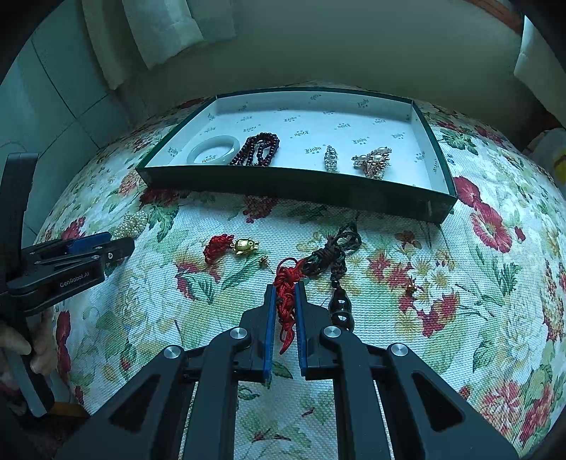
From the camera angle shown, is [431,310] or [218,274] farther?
[218,274]

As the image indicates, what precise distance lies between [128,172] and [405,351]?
0.398 m

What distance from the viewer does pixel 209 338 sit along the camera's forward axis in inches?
5.01

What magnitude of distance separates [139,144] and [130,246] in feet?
0.965

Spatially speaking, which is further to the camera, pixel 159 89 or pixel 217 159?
pixel 159 89

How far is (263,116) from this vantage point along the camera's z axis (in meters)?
0.292

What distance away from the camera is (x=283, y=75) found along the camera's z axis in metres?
0.439

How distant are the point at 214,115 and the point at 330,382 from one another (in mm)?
398

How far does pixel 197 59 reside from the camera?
417mm

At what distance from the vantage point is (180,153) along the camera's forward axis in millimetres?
267

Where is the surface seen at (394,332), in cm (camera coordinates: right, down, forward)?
(6.9, 6.0, 11.4)

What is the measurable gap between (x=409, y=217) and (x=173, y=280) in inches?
7.89

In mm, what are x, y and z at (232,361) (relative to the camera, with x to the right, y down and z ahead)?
(-19, 43, 65)

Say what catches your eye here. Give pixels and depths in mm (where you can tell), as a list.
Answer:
- dark pendant (339, 308): 119 mm
- white bangle (213, 150)
- small gold earring (263, 262): 153 mm
- crystal brooch (330, 159): 198 mm
- red knotted cord (286, 304)
- pearl brooch (375, 161): 177 mm

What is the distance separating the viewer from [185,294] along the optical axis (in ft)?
0.487

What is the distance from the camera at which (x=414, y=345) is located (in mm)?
107

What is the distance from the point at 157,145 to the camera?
0.231 metres

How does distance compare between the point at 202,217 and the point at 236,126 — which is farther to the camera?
the point at 236,126
